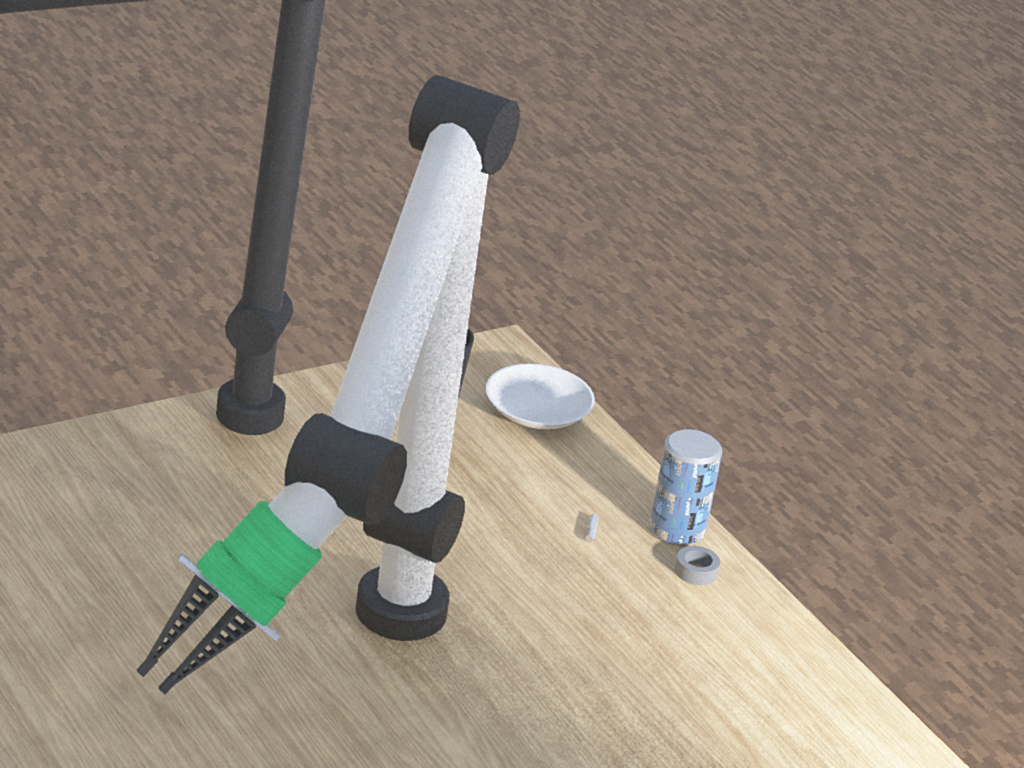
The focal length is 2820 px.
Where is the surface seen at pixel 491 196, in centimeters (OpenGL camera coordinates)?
(-4.1, 37.9, -571.0)

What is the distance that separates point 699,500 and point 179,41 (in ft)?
10.40

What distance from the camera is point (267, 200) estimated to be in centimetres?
315.4

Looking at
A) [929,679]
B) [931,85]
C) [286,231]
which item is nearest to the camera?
[286,231]

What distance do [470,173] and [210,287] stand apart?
2.66m

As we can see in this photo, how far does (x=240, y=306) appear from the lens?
10.617ft

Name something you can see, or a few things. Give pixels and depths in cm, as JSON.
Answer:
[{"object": "can", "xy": [685, 487], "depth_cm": 318.8}, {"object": "battery", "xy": [591, 528], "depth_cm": 322.5}]

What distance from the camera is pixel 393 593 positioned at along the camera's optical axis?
9.887ft

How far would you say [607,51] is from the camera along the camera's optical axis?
20.789ft

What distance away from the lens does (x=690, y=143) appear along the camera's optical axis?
6.02 metres

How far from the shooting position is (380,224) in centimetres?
555.7

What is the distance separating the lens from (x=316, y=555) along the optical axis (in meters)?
2.48

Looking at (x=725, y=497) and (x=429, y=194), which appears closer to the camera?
(x=429, y=194)

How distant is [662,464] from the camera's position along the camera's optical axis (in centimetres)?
320.2

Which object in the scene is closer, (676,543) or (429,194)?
(429,194)

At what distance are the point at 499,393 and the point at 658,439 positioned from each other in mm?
1638

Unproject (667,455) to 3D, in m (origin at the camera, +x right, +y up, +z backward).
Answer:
(0.175, -0.081, -3.186)

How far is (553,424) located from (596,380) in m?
1.82
